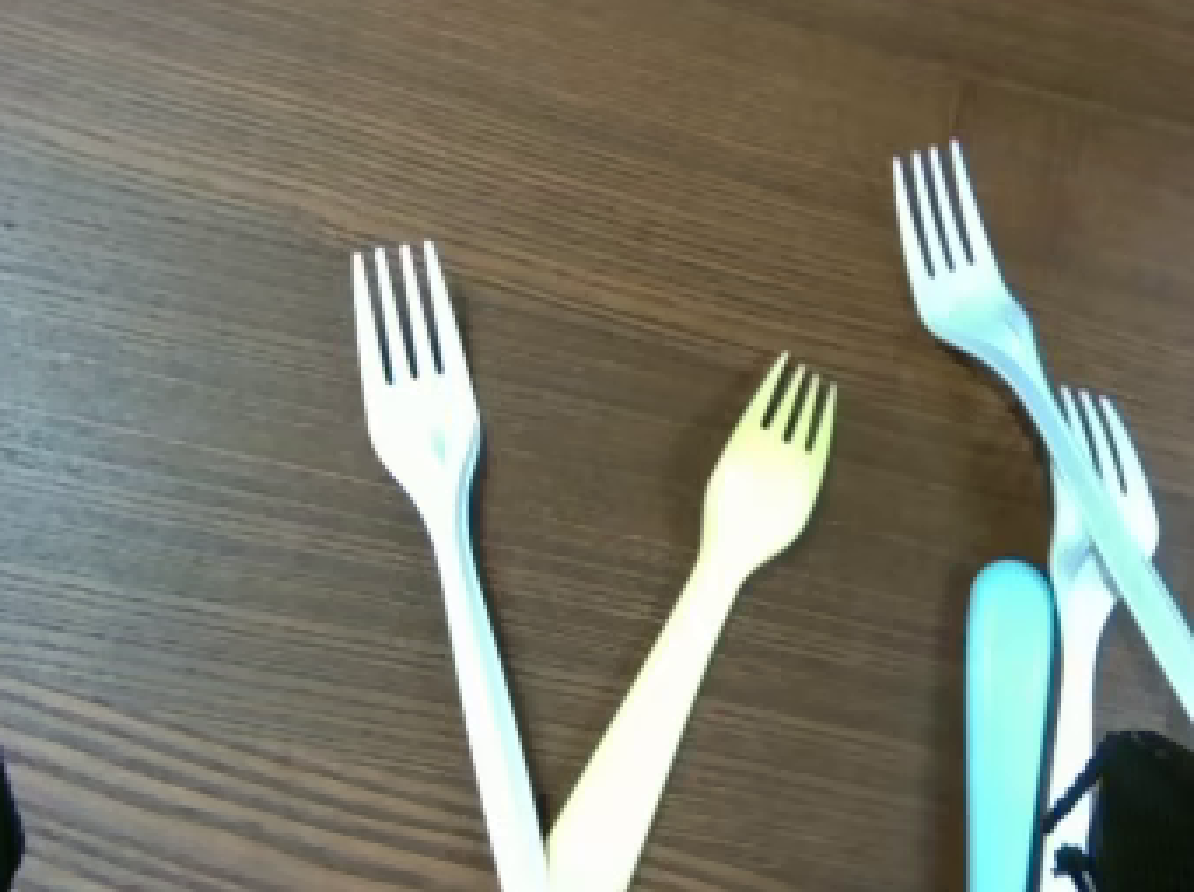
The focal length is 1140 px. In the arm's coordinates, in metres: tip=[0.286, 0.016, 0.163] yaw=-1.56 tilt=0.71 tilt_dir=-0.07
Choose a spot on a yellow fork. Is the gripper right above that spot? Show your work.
Yellow fork: at (698, 631)
Going straight down, the gripper lands at: (502, 720)
Error right in the image ≈ 0.046 m
Error up in the image ≈ 0.021 m
Image right, in the arm's axes = (cos(yaw), sin(yaw)) = (cos(-1.56), sin(-1.56)) = (0.011, -1.000)
Image up, in the arm's axes = (-sin(yaw), cos(yaw)) = (1.000, 0.011)
Move = error right * image right + error up * image up = 0.046 * (0.011, -1.000) + 0.021 * (1.000, 0.011) = (0.022, -0.046) m
Target = tip + move = (0.286, 0.016) + (0.022, -0.046) = (0.308, -0.030) m
Distance to move = sqrt(0.022^2 + (-0.046)^2) = 0.051 m
Lined up (within 0.02 m)? 0.051 >= 0.02, so no
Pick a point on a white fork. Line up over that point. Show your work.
White fork: at (456, 557)
Going straight down, the gripper lands at: (502, 720)
Error right in the image ≈ -0.012 m
Error up in the image ≈ 0.037 m
Image right, in the arm's axes = (cos(yaw), sin(yaw)) = (cos(-1.56), sin(-1.56)) = (0.011, -1.000)
Image up, in the arm's axes = (-sin(yaw), cos(yaw)) = (1.000, 0.011)
Move = error right * image right + error up * image up = -0.012 * (0.011, -1.000) + 0.037 * (1.000, 0.011) = (0.037, 0.012) m
Target = tip + move = (0.286, 0.016) + (0.037, 0.012) = (0.323, 0.028) m
Distance to move = sqrt(0.037^2 + 0.012^2) = 0.039 m
Lined up to begin with (within 0.02 m)? 0.039 >= 0.02, so no
